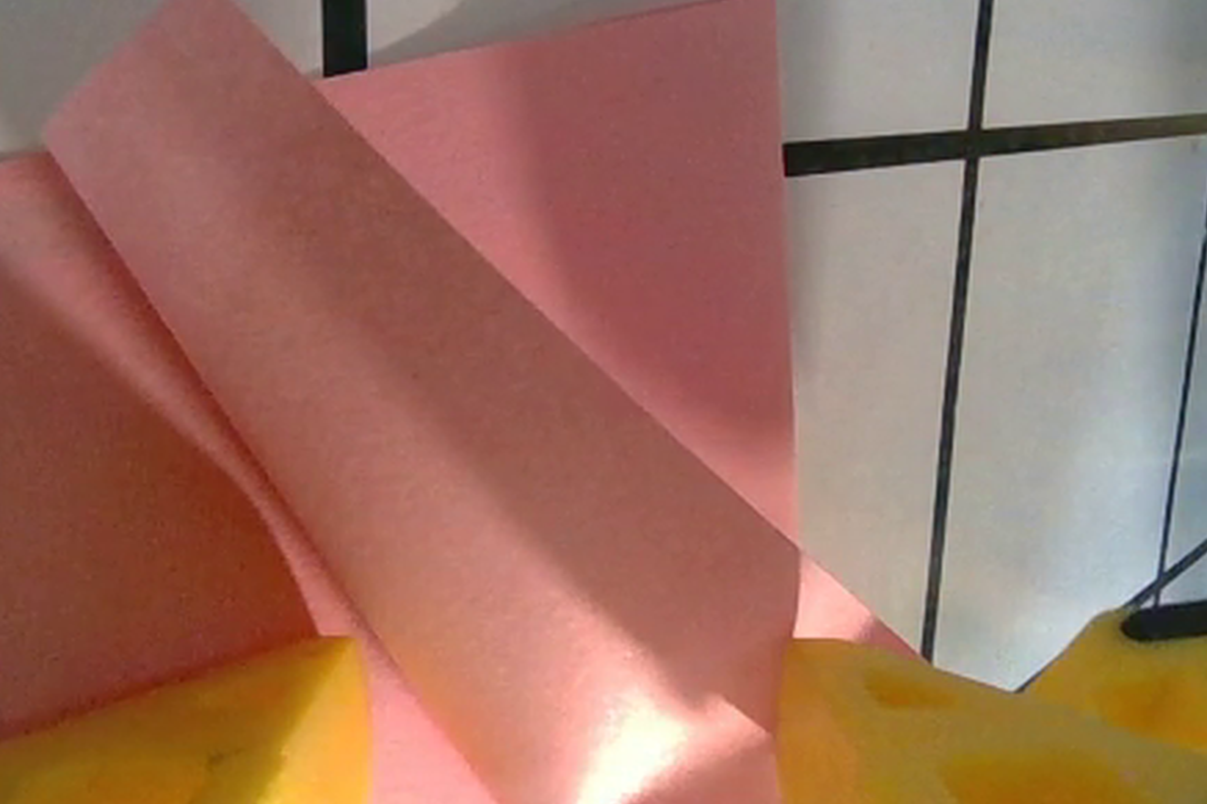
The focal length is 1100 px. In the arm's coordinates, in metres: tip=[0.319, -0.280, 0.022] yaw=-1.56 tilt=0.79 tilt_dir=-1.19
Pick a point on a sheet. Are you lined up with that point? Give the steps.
Sheet: at (504, 451)
Spot straight below the gripper: (566, 689)
Error right in the picture ≈ -0.006 m
Error up in the picture ≈ 0.022 m
Picture right, in the arm's axes = (cos(yaw), sin(yaw)) = (cos(-1.56), sin(-1.56)) = (0.011, -1.000)
Picture up, in the arm's axes = (-sin(yaw), cos(yaw)) = (1.000, 0.011)
Move = error right * picture right + error up * picture up = -0.006 * (0.011, -1.000) + 0.022 * (1.000, 0.011) = (0.022, 0.006) m
New position = tip + move = (0.319, -0.280) + (0.022, 0.006) = (0.341, -0.274) m
Length of the move = sqrt(0.022^2 + 0.006^2) = 0.023 m
Lined up (within 0.02 m)? 0.023 >= 0.02, so no
